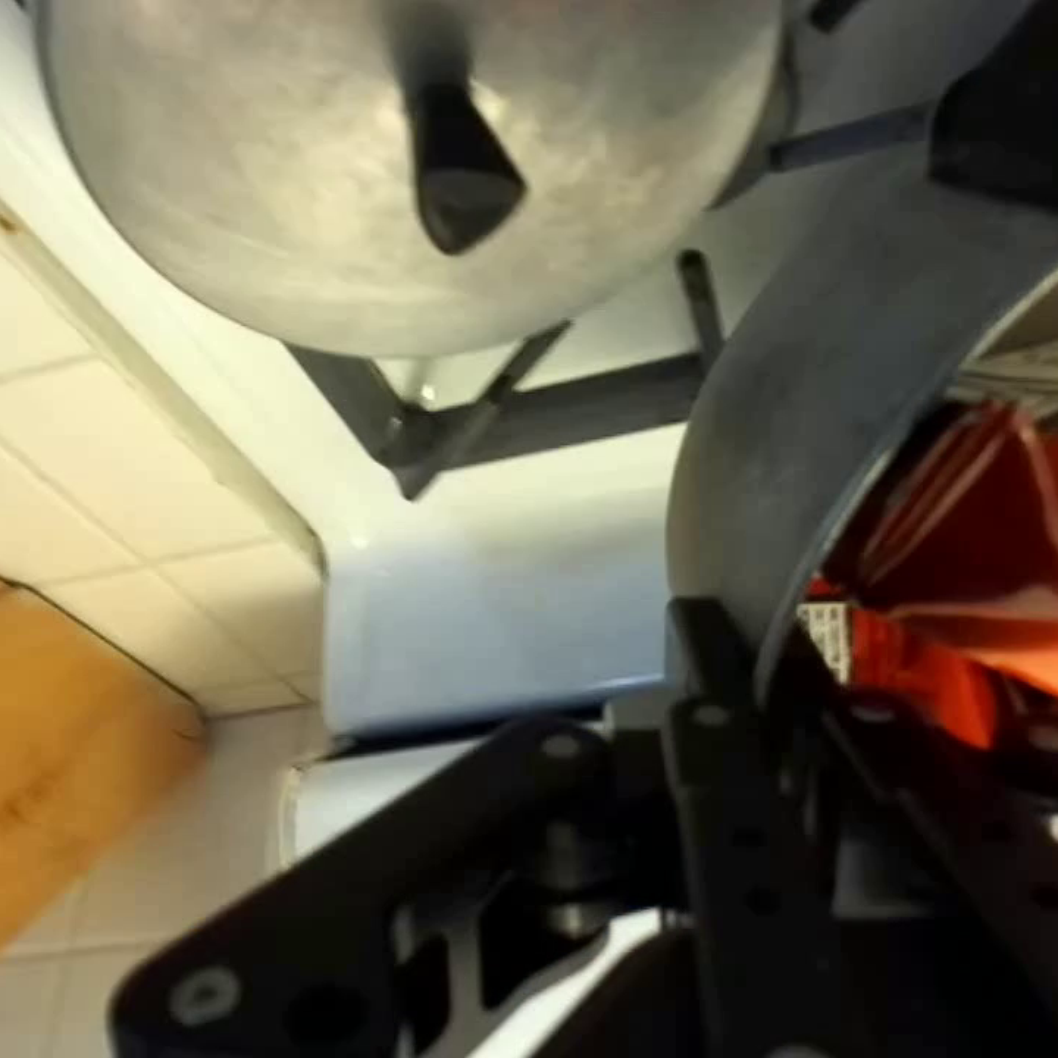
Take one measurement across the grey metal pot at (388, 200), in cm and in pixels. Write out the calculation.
Real size ≈ 13.7 cm
Edge pixels: (84, 178), (728, 178)
Size in the image = 728 - 84 = 644 px
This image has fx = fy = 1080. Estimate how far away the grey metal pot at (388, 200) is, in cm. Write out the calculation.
Depth = focal length · real size / size in the image = 1080 · 13.7 / 644 = 23.0 cm
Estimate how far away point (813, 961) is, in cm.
8.0
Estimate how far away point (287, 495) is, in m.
0.409
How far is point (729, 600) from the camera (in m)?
0.154
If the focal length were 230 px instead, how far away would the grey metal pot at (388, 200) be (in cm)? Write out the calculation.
Depth = focal length · real size / size in the image = 230 · 13.7 / 644 = 4.9 cm
